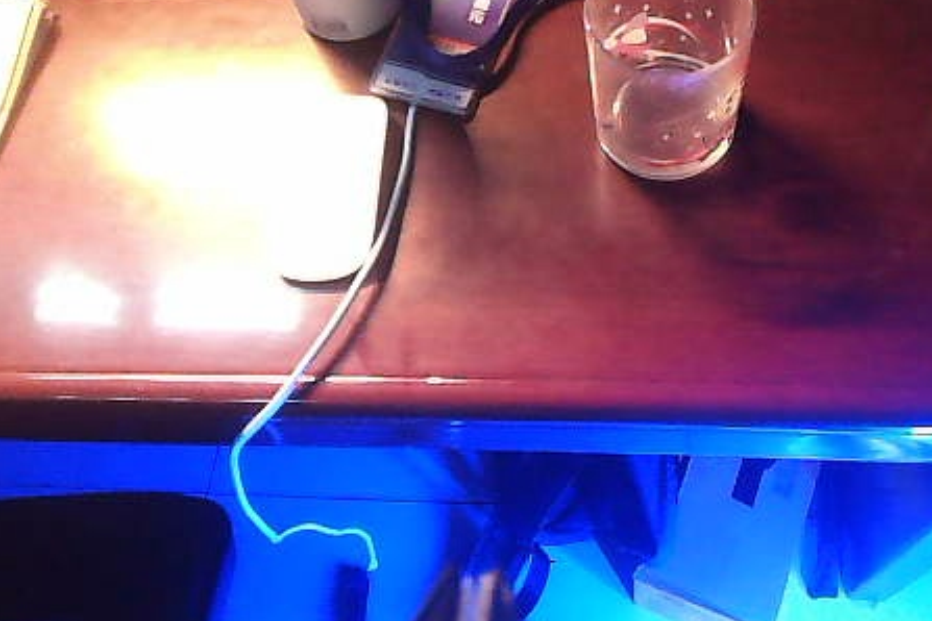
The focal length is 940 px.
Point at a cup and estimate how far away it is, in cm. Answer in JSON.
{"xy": [668, 15], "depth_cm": 47.1}
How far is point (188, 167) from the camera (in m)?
0.516
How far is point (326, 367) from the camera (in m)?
0.454
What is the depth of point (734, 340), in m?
0.447
